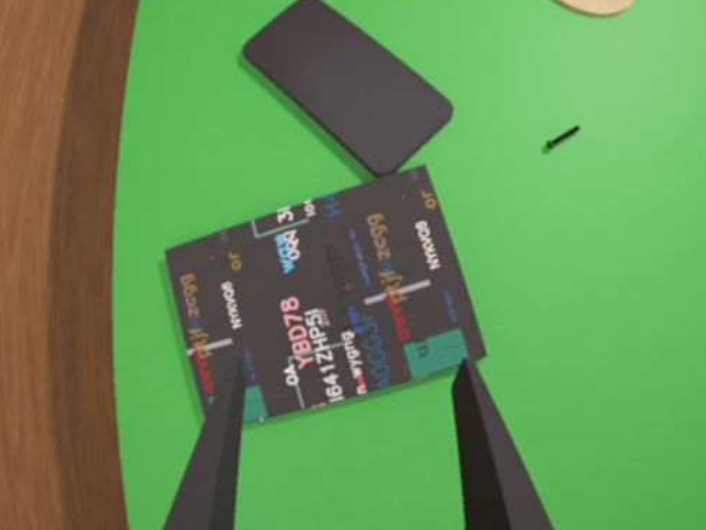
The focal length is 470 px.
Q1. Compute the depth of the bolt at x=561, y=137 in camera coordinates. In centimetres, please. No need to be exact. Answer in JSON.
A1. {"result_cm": 29}

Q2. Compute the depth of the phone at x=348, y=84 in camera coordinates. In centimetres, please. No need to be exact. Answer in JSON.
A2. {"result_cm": 30}

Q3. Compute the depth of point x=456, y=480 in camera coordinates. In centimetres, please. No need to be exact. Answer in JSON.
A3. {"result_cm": 27}

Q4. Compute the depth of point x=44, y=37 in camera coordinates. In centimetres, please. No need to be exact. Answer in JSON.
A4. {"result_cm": 60}

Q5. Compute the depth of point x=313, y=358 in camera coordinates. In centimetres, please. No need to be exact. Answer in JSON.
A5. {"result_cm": 28}

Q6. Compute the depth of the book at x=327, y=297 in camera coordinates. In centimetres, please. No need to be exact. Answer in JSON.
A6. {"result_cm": 29}

